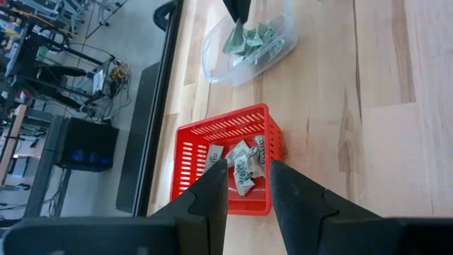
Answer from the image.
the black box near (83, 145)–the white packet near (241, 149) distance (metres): 2.321
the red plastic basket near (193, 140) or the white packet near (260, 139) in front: white packet
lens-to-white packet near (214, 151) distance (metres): 0.334
